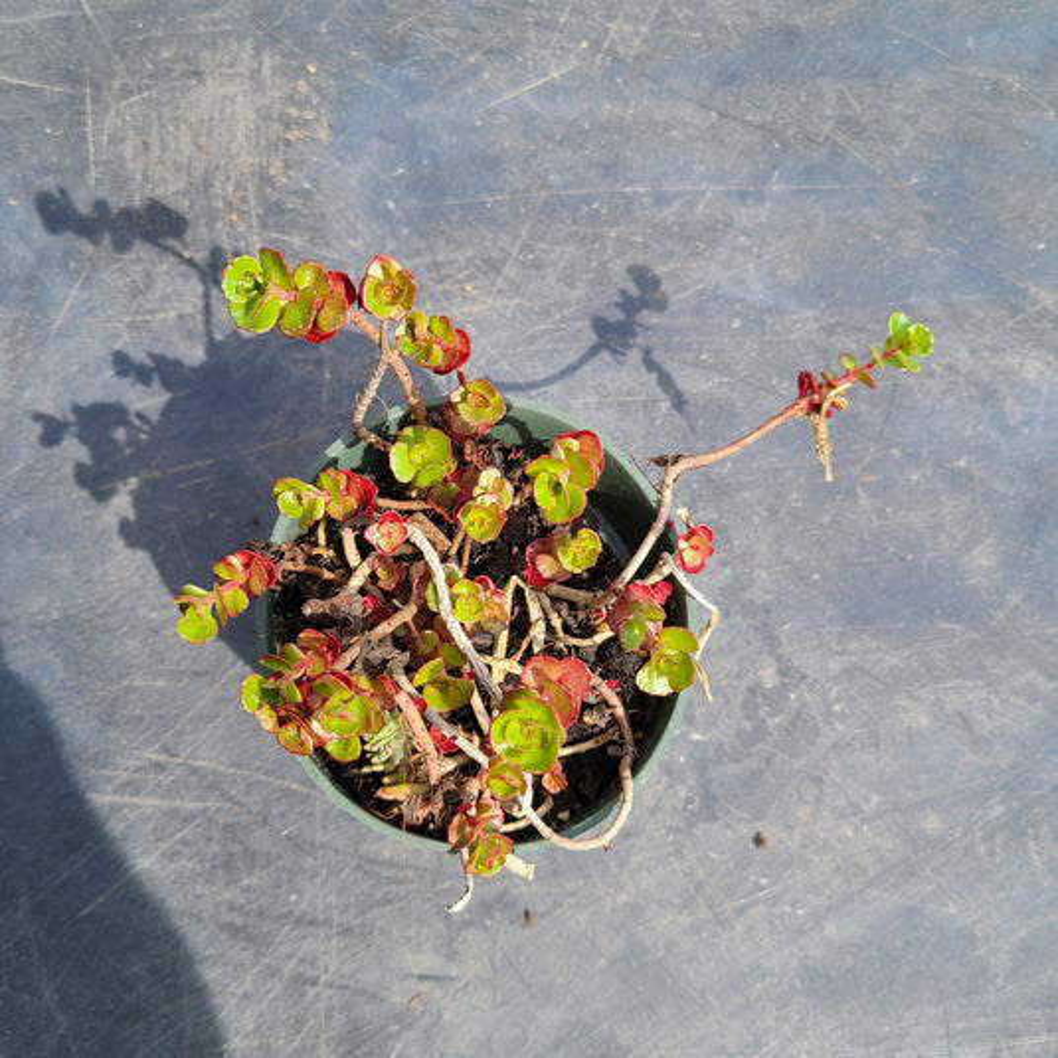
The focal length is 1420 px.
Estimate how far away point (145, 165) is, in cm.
43.8
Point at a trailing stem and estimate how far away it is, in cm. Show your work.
Pixel: (685, 463)
Opposite edges: (598, 598), (894, 349)
Size in the image = sqrt((894 - 598)^2 + (598 - 349)^2) = 387 px
Actual size ≈ 8.5 cm
Depth = focal length * actual size / size in the image = 1420 * 8.5 / 387 = 31.2 cm
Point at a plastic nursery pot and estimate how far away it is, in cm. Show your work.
Pixel: (621, 538)
Opposite edges: (511, 404), (538, 839)
Size in the image = sqrt((538 - 511)^2 + (839 - 404)^2) = 436 px
Actual size ≈ 10.9 cm
Depth = focal length * actual size / size in the image = 1420 * 10.9 / 436 = 35.5 cm
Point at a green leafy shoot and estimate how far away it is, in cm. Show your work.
Pixel: (325, 497)
Opposite edges: (275, 501), (376, 493)
Size in the image = sqrt((376 - 275)^2 + (501 - 493)^2) = 101 px
Actual size ≈ 2.2 cm
Depth = focal length * actual size / size in the image = 1420 * 2.2 / 101 = 30.9 cm
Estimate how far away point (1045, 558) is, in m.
0.443
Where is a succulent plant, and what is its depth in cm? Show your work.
Pixel: (465, 586)
Opposite edges: (388, 260), (530, 871)
Size in the image = sqrt((530 - 388)^2 + (871 - 260)^2) = 627 px
Actual size ≈ 14.0 cm
Depth = focal length * actual size / size in the image = 1420 * 14.0 / 627 = 31.7 cm
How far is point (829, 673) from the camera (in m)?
0.431
